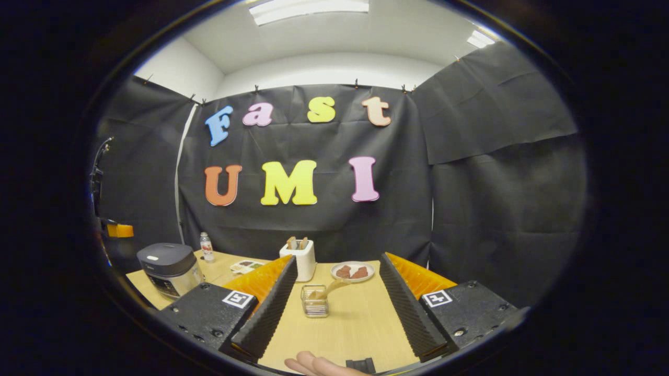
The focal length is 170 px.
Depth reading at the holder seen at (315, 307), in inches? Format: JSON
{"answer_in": 14.9}
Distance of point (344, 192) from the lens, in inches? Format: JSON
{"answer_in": 39.4}
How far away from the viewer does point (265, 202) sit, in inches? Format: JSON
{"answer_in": 38.5}
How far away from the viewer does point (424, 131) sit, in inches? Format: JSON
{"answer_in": 40.8}
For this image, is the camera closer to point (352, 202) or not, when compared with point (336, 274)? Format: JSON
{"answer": false}
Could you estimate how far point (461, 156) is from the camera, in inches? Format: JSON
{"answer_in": 29.4}
